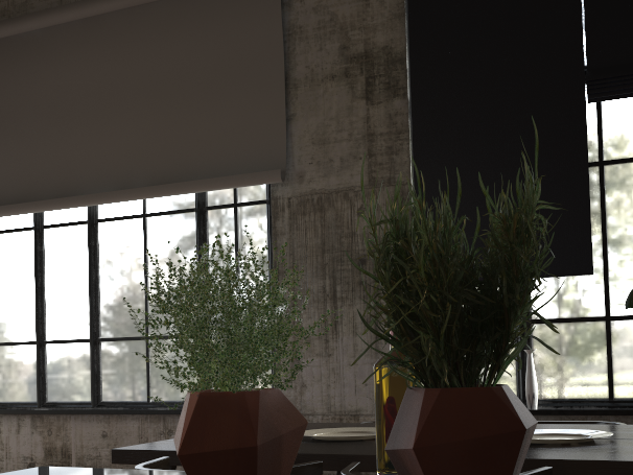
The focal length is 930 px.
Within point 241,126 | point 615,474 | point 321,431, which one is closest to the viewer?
point 615,474

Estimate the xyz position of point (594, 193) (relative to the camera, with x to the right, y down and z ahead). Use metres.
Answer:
(1.86, -0.29, 6.30)

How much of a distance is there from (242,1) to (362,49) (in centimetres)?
111

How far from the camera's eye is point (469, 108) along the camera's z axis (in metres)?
6.64

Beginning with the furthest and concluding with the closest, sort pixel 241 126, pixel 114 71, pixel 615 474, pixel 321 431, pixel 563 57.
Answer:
pixel 114 71
pixel 241 126
pixel 563 57
pixel 321 431
pixel 615 474

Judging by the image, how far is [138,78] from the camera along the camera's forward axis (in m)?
7.84

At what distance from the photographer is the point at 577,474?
3343 millimetres

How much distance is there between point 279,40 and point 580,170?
2.52 m

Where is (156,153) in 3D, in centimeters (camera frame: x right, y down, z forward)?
(-132, -68, 769)

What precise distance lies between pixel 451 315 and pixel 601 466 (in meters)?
2.75

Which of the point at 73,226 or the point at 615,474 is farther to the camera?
the point at 73,226

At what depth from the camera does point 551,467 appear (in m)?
3.27

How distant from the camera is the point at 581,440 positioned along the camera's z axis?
155 inches

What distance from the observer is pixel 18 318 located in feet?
27.3

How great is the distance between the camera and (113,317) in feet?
25.9

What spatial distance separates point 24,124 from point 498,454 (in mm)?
8104

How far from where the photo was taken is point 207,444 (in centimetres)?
89

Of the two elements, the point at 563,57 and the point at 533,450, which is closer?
the point at 533,450

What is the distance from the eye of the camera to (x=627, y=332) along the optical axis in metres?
6.11

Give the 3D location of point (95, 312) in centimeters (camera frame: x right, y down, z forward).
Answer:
(-192, 65, 795)

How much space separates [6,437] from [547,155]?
17.2 ft

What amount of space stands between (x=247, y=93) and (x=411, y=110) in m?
1.34

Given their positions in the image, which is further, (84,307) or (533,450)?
(84,307)
